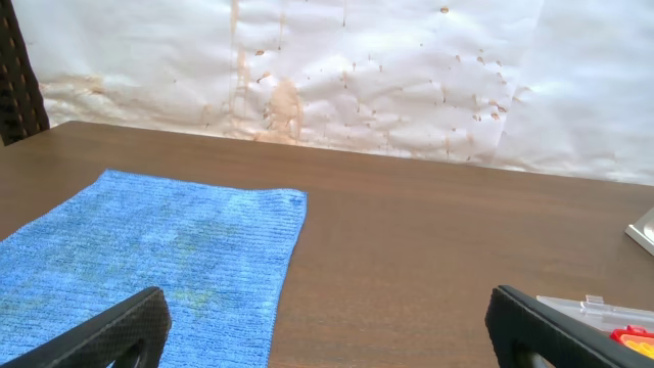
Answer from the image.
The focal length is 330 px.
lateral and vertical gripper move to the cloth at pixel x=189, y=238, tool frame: left: 6.3 in, then down: 5.7 in
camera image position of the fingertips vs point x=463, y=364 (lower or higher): higher
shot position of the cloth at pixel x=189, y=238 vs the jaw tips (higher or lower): higher
